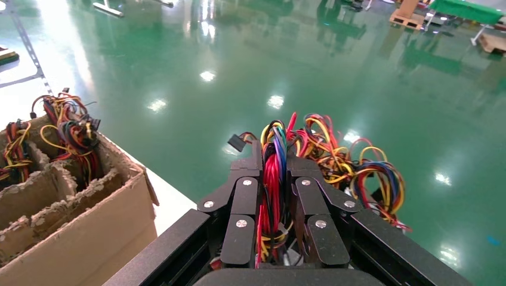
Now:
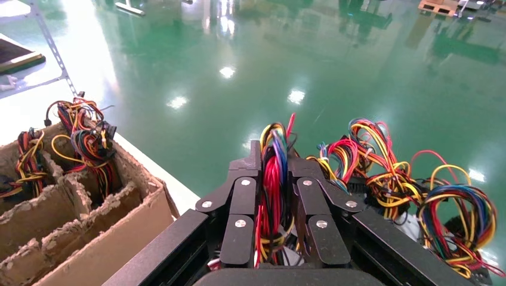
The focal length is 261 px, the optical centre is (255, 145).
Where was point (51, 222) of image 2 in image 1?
[36, 206]
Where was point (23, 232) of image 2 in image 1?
[10, 214]
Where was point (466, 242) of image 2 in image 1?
[385, 207]
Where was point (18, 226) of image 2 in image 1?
[5, 207]
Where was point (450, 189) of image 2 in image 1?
[371, 164]
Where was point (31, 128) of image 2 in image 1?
[19, 120]
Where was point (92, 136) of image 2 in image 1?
[77, 127]
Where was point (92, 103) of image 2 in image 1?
[76, 99]
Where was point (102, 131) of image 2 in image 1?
[87, 124]
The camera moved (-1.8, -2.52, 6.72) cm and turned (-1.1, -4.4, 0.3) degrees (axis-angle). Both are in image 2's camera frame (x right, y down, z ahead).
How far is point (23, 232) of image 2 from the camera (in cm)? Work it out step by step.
Match in image 1: (10, 214)
Lens distortion: small
Without the rotation = (10, 214) rotated by (1.1, 4.4, -0.3) degrees = (47, 206)
Parallax in y = 206 − 232 = -26 px
Pixels from centre = 206 − 145 = 61 px
Depth = (focal length × move down − pixels from centre × move ahead) ÷ parallax = (261 × (-2.52) − 61 × 6.72) ÷ (-26) = (-657.72 − 409.92) ÷ (-26) = -1067.64 ÷ (-26) = 41.1 cm
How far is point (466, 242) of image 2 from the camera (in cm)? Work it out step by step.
Match in image 1: (385, 207)
Lens distortion: small
Without the rotation = (385, 207) rotated by (1.1, 4.4, -0.3) degrees = (411, 204)
Parallax in x = 411 − 466 = -55 px
Pixels from centre = 411 − 255 = 156 px
Depth = (focal length × move right − pixels from centre × move ahead) ÷ parallax = (261 × (-1.8) − 156 × 6.72) ÷ (-55) = (-469.8 − 1048.32) ÷ (-55) = -1518.12 ÷ (-55) = 27.6 cm
